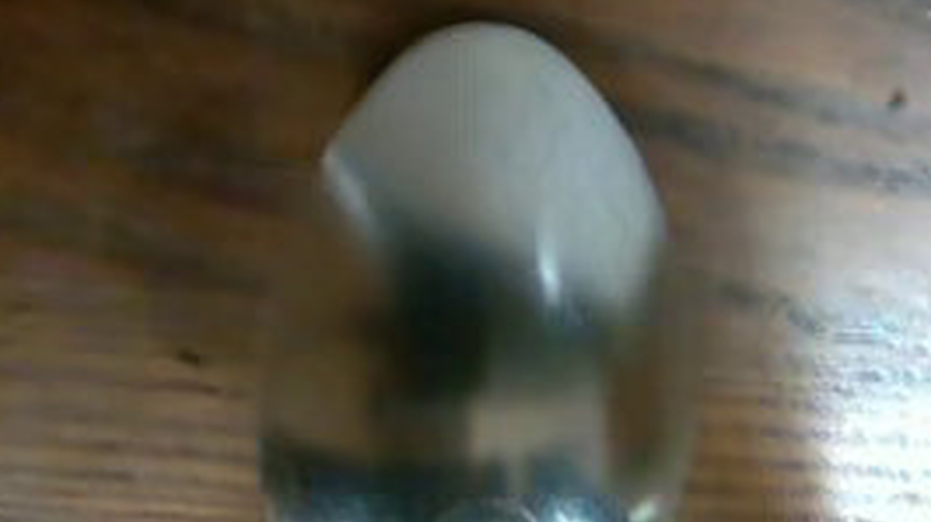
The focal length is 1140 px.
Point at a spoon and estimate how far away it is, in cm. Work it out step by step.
Position in the image: (470, 390)
Endpoints: (267, 497), (673, 497)
Size in pixels = 673 - 267 = 406 px
Actual size: about 2.6 cm
Depth = focal length * actual size / size in pixels = 1140 * 2.6 / 406 = 7.3 cm
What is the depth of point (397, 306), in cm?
6.8
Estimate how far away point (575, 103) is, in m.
0.067
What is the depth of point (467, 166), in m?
0.066
